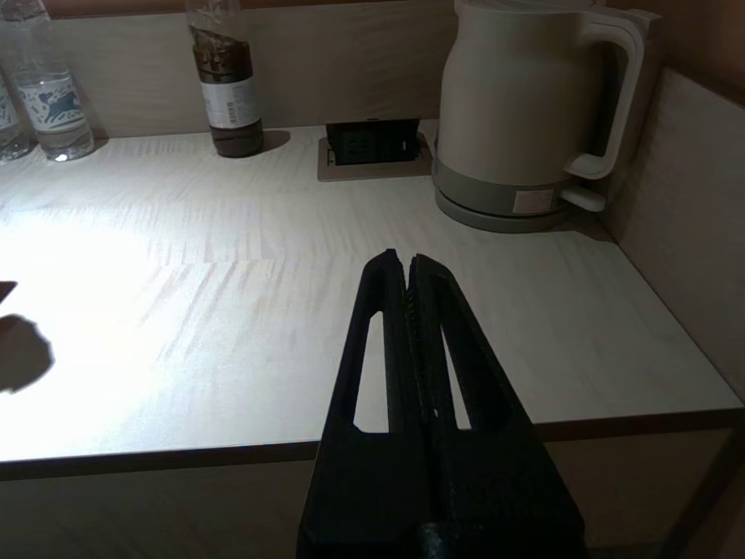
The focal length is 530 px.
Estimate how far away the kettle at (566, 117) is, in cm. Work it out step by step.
True size ≈ 17.0 cm
Opposite edges: (441, 104), (639, 125)
Size in pixels = √((639 − 441)² + (125 − 104)²) = 199 px
Depth = focal length × true size ÷ size in pixels = 530 × 17.0 ÷ 199 = 45.3 cm
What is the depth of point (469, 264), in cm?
46.1
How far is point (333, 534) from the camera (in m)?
0.068
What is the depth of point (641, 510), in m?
0.394
